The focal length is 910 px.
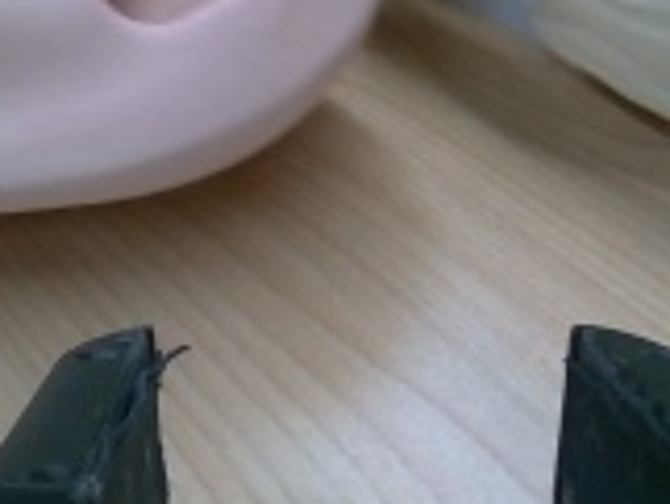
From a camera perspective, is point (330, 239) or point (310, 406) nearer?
point (310, 406)

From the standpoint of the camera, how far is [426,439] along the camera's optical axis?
0.652ft

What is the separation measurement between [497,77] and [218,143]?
0.325 feet

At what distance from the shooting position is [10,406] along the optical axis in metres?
0.222

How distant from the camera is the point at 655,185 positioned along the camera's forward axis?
231 millimetres

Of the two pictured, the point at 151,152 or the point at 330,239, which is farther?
the point at 330,239

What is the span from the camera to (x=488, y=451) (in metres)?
0.195

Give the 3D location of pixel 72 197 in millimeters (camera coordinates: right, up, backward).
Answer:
(-59, 12, -204)

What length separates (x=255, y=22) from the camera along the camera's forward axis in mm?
194

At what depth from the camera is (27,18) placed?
0.184 m

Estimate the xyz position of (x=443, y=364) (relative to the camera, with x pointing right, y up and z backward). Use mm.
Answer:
(25, -26, -210)

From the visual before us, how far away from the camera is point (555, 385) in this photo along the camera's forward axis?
20.2cm

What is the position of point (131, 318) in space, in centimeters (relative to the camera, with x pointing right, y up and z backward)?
(-5.3, -1.8, -23.2)

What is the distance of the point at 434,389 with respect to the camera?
206 millimetres

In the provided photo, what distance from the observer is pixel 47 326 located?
23.5 cm

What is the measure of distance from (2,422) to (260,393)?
2.61 inches

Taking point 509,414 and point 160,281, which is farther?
point 160,281

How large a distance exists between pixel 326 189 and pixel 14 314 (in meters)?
0.091

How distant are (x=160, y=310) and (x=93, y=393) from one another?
14.9 cm

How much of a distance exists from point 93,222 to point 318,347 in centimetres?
8.0

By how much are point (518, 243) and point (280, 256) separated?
0.060 meters
